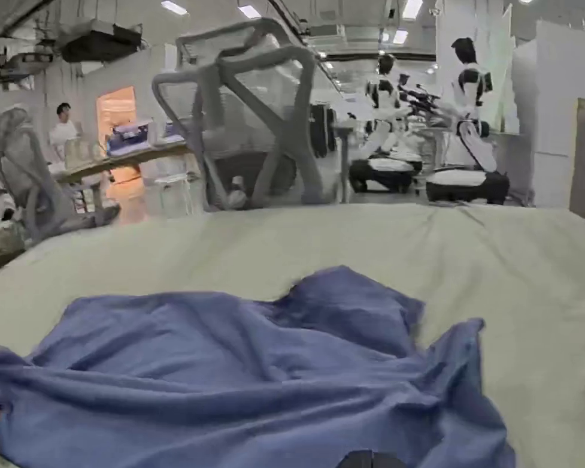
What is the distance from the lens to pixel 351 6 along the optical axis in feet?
21.865

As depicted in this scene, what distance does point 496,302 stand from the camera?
0.387 meters

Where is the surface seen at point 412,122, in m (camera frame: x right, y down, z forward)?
(1.228, -1.250, 3.450)

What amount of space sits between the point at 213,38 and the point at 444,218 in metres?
0.791

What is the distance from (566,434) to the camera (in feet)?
0.571

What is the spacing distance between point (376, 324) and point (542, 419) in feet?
0.592

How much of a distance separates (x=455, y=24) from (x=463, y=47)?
322.0cm

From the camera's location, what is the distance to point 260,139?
1.042 m

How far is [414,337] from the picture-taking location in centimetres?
34.5

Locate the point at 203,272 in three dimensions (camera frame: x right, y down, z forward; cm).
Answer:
(-16.4, 6.6, 61.9)

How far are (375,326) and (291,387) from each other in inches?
4.35

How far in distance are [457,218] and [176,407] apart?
760 mm

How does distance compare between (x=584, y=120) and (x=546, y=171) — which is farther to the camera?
(x=546, y=171)

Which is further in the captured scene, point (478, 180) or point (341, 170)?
point (478, 180)

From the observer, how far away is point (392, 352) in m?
0.283

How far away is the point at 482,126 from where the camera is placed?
256.1 centimetres

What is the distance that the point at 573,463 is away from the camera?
14.7 centimetres

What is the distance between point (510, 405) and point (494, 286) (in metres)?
0.247

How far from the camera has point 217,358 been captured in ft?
1.142

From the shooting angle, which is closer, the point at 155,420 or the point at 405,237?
the point at 155,420

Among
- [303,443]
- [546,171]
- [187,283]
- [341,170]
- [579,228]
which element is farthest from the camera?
[546,171]

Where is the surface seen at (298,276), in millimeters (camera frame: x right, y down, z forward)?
(9, 67, 544)

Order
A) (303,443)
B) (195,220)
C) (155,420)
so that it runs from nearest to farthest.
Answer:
1. (303,443)
2. (155,420)
3. (195,220)
